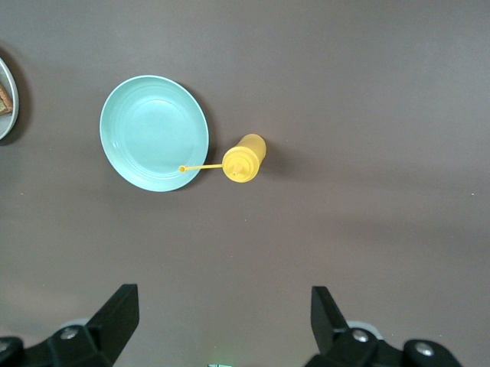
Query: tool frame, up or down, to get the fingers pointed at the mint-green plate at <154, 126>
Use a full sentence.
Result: In the end effector's frame, pointing straight at the mint-green plate at <154, 126> requires the gripper to move up.
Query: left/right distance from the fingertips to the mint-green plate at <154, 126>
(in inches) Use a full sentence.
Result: In the left-right direction, the mint-green plate at <154, 126> is displaced from the claw by 5.9 in left.
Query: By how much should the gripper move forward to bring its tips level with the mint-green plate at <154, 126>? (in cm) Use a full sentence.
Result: Along the tool axis, the mint-green plate at <154, 126> sits beyond the tool tip by 37.7 cm.
